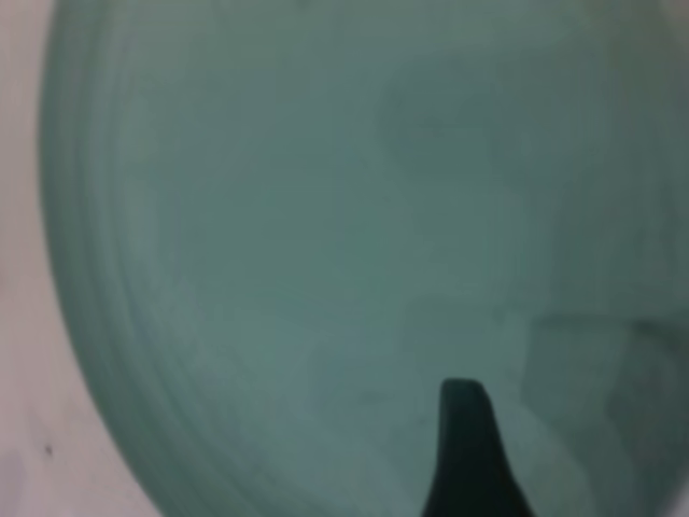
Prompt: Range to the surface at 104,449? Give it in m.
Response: 0.279

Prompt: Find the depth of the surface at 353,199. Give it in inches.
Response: 6.8

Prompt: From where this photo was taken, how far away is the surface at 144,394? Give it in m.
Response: 0.249

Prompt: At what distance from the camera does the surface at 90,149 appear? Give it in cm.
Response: 24.0

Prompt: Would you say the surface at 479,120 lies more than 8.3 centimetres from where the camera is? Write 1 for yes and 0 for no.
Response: 1

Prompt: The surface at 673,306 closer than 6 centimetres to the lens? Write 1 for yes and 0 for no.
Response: 0

